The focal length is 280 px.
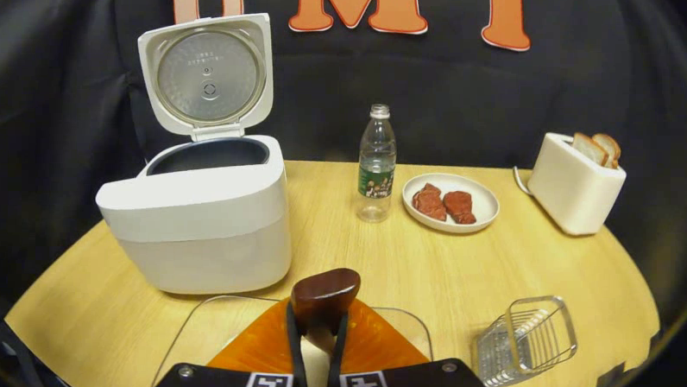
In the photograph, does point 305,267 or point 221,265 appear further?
point 305,267

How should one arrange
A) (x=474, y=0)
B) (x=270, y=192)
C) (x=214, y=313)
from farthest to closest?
(x=474, y=0) > (x=214, y=313) > (x=270, y=192)

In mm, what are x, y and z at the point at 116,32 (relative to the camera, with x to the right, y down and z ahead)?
(-816, -664, 579)

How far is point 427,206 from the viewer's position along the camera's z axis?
508 millimetres

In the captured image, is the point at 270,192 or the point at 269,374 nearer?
the point at 269,374

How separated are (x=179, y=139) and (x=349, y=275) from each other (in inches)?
39.51

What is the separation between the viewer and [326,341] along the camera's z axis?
115 mm

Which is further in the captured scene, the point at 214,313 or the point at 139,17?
the point at 139,17

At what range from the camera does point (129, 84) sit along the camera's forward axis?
0.717 metres

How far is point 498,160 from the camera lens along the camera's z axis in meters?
0.755

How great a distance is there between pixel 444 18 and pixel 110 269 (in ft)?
3.141

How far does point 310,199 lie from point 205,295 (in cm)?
30.4

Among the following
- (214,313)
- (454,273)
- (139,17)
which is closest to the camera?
(214,313)

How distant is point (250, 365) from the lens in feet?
0.239

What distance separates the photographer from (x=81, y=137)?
56.6 centimetres

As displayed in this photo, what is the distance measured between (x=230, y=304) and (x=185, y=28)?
468 mm

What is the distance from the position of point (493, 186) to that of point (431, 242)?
11.64 inches

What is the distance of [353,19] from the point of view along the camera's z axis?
1.848 feet

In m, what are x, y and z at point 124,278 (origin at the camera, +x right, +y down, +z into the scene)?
(-0.341, 0.165, 0.320)

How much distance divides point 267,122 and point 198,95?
13.80 inches

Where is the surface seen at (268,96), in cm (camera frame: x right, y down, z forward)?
(-12.7, -19.0, 43.8)

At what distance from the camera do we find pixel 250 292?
33.6cm

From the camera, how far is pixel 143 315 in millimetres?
266
